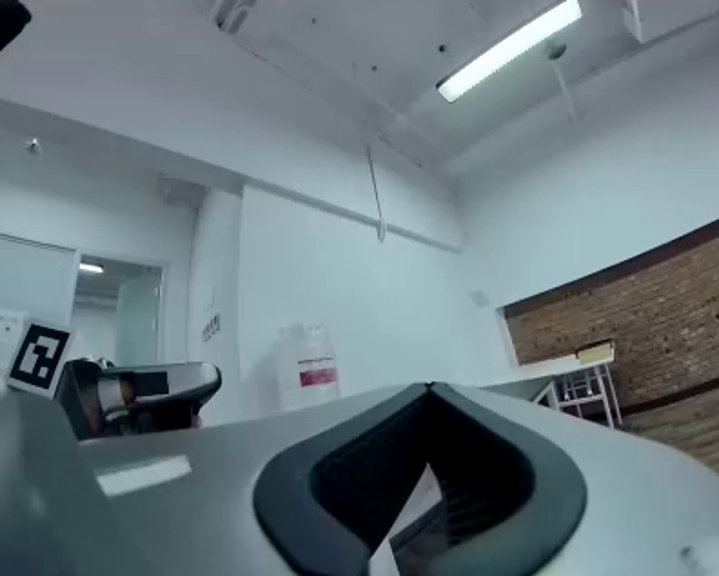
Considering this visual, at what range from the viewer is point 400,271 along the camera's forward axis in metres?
1.998

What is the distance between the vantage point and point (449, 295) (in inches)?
91.09

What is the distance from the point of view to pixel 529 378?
1.545 m

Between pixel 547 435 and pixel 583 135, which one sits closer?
pixel 547 435

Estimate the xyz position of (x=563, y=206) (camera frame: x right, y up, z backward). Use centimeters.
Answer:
(182.5, 72.8, -195.6)

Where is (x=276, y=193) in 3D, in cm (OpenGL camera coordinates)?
(-48.4, 52.1, -153.4)

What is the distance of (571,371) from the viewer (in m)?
1.370

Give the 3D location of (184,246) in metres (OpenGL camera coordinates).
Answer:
(-1.860, 0.391, -2.792)

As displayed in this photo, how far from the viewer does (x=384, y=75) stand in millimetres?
1917

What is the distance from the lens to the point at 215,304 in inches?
62.69

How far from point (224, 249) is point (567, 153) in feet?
9.554

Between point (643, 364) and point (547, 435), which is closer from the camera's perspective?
point (547, 435)

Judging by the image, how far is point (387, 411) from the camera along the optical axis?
92 millimetres

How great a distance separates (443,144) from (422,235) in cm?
103.0

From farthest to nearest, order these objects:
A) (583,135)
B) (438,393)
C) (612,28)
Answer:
(583,135)
(612,28)
(438,393)

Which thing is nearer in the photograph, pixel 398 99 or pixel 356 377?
pixel 356 377

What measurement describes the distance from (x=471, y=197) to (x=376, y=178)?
4.264 feet

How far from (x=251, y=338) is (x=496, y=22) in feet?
8.623

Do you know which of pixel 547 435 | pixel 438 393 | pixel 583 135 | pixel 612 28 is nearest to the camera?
pixel 547 435

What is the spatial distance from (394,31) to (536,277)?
242.4 centimetres

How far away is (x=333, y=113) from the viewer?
1995 millimetres

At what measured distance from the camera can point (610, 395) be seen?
158.0 centimetres

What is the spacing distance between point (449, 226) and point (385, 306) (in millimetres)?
1330
